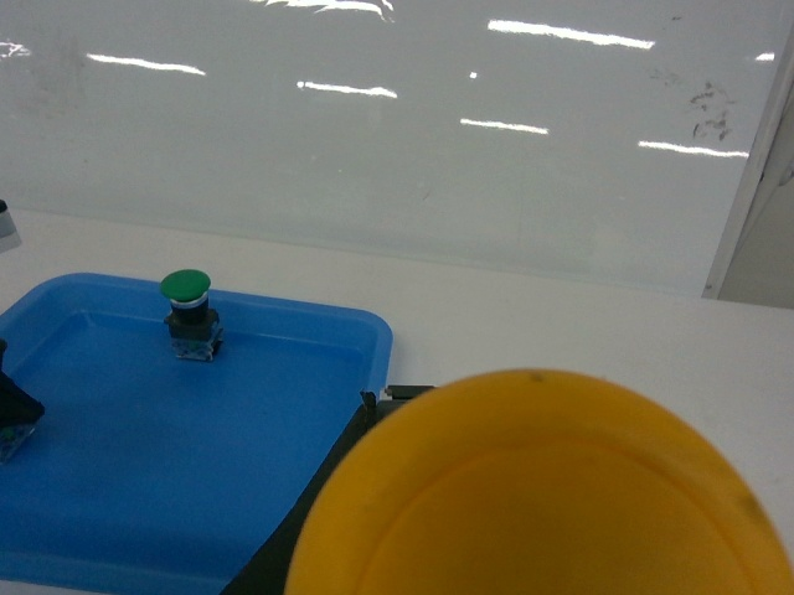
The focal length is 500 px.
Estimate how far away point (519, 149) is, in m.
0.569
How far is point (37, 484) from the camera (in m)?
0.329
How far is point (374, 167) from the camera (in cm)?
58.5
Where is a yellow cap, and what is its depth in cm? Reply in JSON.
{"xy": [539, 482], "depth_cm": 6.5}
